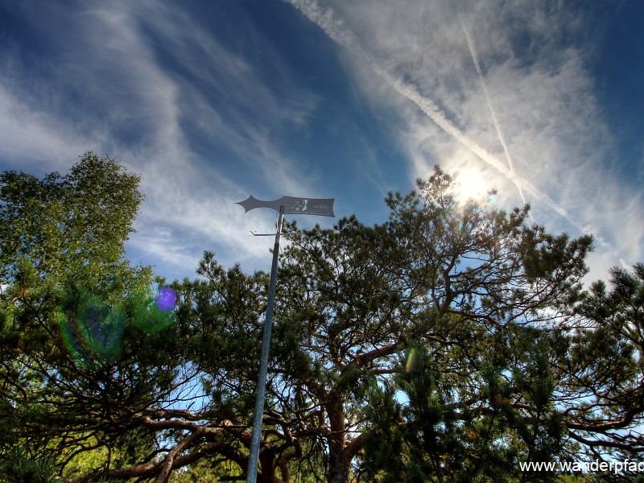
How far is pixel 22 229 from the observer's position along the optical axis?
26.5ft

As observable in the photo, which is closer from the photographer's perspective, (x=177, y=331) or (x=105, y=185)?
(x=177, y=331)

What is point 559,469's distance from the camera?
2.44m

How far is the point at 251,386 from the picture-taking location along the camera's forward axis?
14.9 feet

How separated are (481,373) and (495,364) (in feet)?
4.63

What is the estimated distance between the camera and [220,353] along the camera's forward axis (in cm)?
419

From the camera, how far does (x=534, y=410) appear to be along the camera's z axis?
2791mm

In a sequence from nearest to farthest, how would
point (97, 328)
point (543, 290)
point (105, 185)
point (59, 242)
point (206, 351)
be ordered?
point (97, 328), point (206, 351), point (543, 290), point (59, 242), point (105, 185)

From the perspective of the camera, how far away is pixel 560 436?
2422 millimetres

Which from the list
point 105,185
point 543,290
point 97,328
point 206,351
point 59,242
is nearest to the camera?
point 97,328

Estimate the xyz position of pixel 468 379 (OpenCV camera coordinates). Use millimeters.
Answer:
(2501, 2343, 5282)

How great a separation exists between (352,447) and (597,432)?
3860mm

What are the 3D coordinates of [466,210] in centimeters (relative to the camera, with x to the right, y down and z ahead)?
(274, -58, 589)

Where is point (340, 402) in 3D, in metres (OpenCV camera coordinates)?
(0.34, 2.78, 5.44)

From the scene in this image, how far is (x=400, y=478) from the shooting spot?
9.21 feet

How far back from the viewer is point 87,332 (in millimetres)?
3238

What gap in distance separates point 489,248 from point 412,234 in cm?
143

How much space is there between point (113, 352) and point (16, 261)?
6559 millimetres

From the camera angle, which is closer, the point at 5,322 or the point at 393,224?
the point at 5,322

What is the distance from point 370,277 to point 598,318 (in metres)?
3.33

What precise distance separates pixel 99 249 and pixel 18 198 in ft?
7.28

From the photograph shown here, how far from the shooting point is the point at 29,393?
12.6ft
